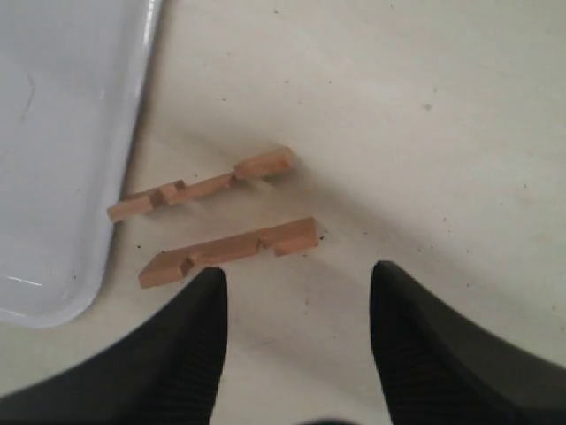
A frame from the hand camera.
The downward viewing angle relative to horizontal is 77°.
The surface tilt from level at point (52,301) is 28°.
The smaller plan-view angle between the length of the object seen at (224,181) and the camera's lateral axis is 17°.
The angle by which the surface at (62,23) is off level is 0°.
